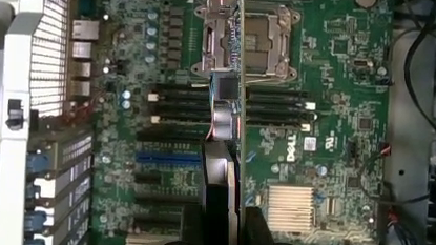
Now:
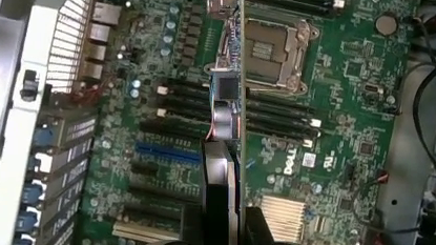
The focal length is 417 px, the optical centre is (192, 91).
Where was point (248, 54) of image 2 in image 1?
hidden
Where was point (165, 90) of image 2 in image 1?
[156, 97]
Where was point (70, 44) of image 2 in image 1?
[53, 66]
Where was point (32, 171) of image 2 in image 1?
[32, 199]
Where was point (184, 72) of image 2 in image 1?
[172, 75]
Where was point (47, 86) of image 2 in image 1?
[33, 112]
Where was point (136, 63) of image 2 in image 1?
[123, 74]
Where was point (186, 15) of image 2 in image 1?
[165, 19]
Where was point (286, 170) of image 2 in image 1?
[288, 158]
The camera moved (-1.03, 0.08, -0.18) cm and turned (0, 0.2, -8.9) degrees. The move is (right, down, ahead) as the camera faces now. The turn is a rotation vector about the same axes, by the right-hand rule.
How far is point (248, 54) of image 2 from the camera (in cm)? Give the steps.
Match in image 1: hidden, so can't triangulate
Depth by eye ~ 40.0 cm
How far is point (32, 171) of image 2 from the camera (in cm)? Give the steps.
Match in image 1: (32, 199)
Lens distortion: small
Corrected for the turn = (32, 199) rotated by (0, -0.2, 8.9) degrees = (16, 173)
Parallax in x = 16 - 32 = -16 px
Pixels from centre = 16 - 192 = -176 px
Depth = (focal length * move right - pixels from centre * move ahead) / parallax = (417 * (-1.03) - (-176) * (-0.18)) / (-16) = (-429.51 - 31.68) / (-16) = -461.19 / (-16) = 28.8 cm
